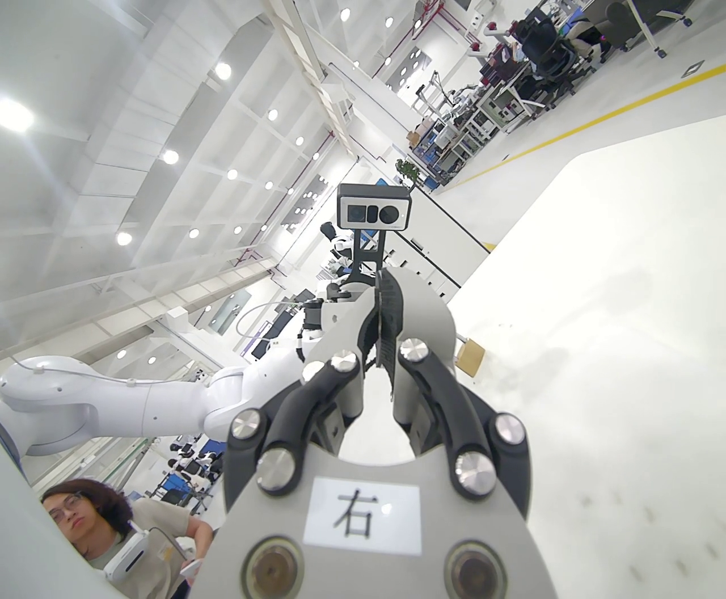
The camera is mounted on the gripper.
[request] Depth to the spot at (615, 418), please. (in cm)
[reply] approximately 18.9 centimeters
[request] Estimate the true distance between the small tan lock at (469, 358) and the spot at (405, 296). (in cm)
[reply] approximately 32.0 centimeters
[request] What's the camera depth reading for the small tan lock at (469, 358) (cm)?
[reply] approximately 38.2 centimeters
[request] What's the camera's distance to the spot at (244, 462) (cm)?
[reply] approximately 6.9 centimeters
